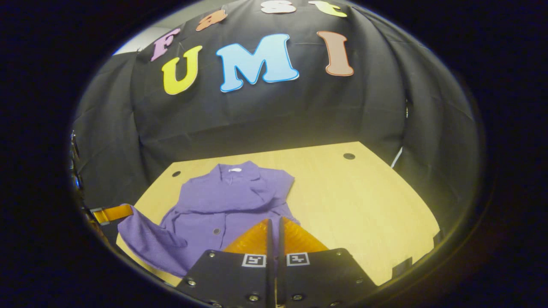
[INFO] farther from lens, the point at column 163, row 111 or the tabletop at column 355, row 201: the point at column 163, row 111
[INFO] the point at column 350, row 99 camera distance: 51.2 cm
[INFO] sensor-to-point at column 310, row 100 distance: 52.6 cm
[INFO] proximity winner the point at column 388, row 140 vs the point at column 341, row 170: the point at column 341, row 170
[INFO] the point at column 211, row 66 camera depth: 45.8 cm
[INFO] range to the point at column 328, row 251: 6.5 cm
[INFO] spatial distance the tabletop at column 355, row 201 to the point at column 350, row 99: 50.4 cm
